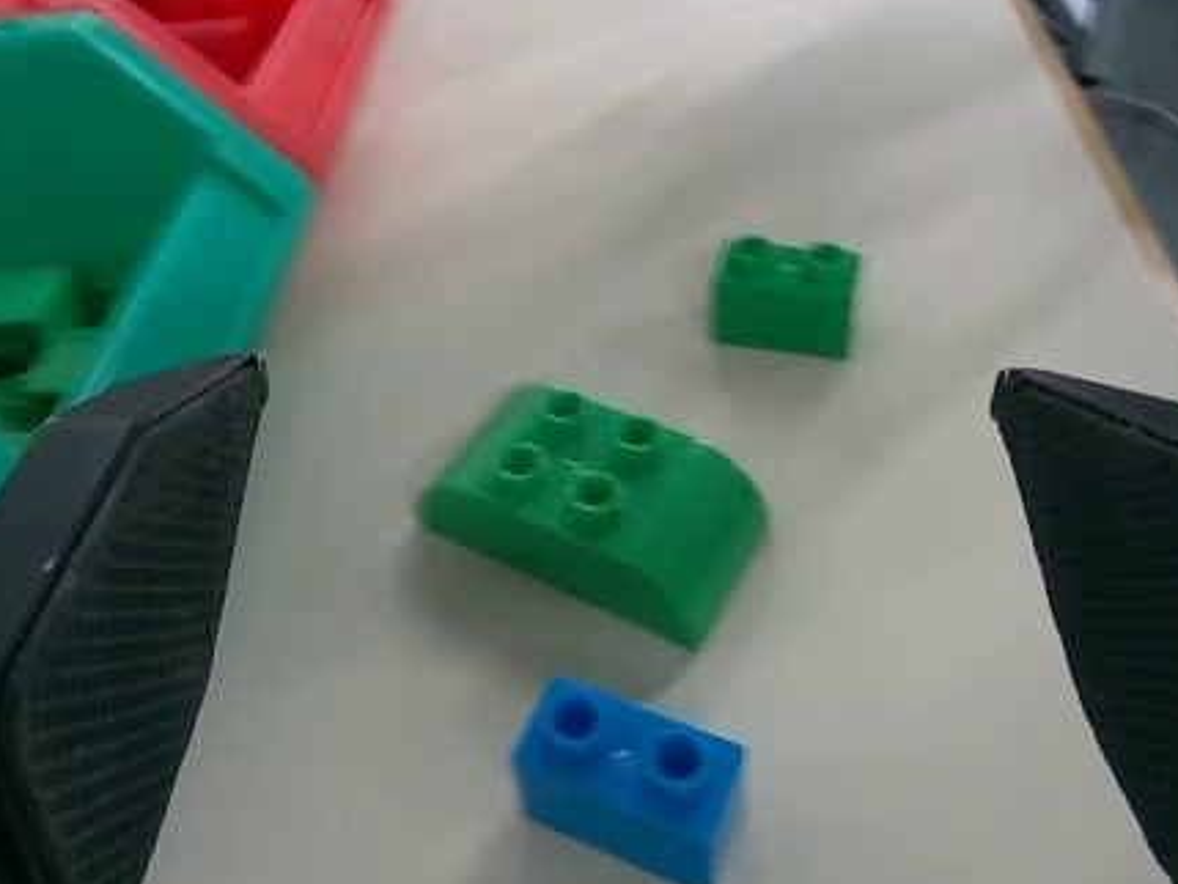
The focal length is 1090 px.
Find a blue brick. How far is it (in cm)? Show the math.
Position in the image: (630, 775)
Opposite edges: (523, 736), (730, 825)
Apparent span = √((730 - 523)² + (825 - 736)²) = 225 px
Physical span ≈ 3.2 cm
Depth = focal length × physical span / apparent span = 1090 × 3.2 / 225 = 15.5 cm
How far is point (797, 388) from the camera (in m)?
0.240
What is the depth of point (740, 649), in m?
0.193
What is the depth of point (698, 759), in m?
0.155
